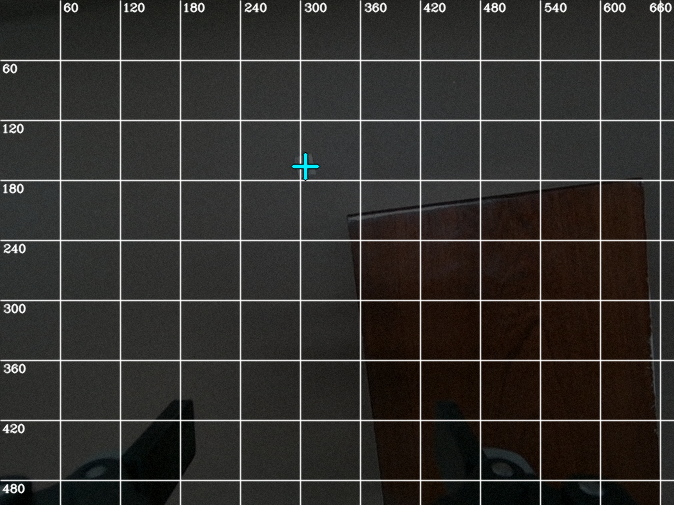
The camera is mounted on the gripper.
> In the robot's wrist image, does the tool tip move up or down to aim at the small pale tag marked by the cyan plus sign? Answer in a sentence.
That's a move up.
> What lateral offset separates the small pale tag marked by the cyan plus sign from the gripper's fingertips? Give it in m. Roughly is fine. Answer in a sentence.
My estimate is 0.04 m to the left.
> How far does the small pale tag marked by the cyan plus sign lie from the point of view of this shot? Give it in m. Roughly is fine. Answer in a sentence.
It's about 0.56 m away.
